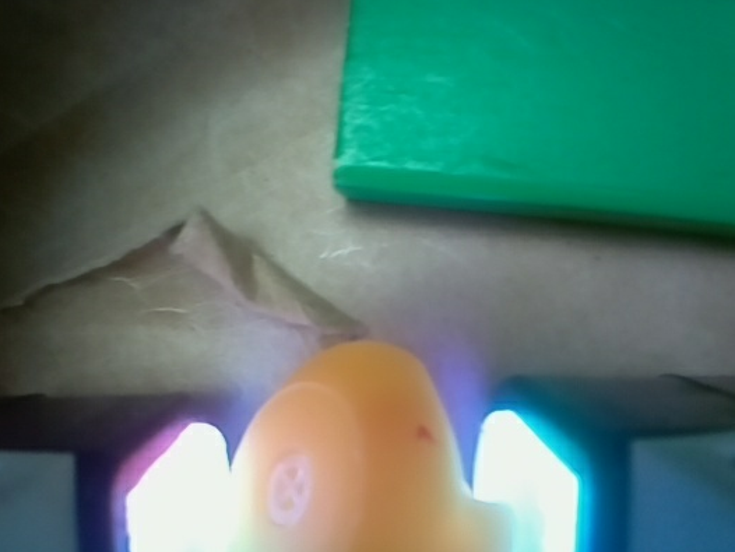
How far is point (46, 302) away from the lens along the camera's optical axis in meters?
0.07

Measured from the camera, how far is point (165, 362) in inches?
2.85

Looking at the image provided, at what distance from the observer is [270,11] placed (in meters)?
0.07

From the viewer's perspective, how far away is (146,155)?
0.241 feet

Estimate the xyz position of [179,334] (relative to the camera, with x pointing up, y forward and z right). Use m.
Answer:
(-0.010, 0.072, -0.030)

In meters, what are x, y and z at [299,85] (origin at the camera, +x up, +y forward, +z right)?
(0.030, 0.072, -0.011)

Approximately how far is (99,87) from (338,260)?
5.1cm

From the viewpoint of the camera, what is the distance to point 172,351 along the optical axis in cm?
7.2

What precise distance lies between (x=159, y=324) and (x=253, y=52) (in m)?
0.05

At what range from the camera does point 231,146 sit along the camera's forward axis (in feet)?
0.24

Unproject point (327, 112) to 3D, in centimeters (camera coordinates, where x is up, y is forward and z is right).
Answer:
(2.5, 7.1, -0.6)

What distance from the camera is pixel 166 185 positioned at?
73mm

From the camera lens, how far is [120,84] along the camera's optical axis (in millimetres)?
73

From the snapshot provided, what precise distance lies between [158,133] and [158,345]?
35 millimetres

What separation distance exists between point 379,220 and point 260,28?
0.123ft

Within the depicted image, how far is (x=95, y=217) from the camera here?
73 mm
